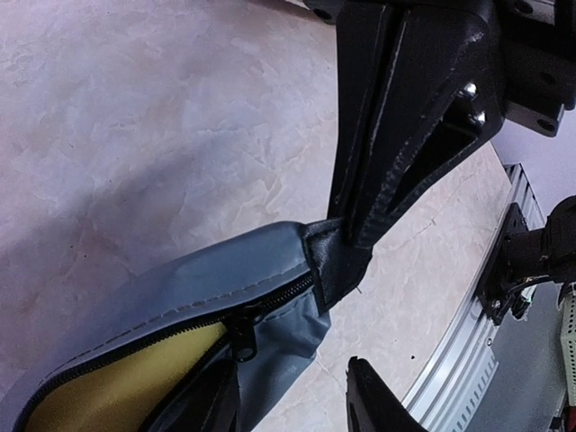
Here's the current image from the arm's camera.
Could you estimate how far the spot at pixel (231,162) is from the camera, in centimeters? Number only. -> 21.7
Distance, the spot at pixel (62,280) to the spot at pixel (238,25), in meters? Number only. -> 0.243
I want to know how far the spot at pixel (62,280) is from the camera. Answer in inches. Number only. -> 5.9
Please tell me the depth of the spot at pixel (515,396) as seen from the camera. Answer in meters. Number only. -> 0.335
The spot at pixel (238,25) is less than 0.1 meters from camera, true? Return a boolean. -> false
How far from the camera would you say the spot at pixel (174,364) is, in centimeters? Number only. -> 7.6
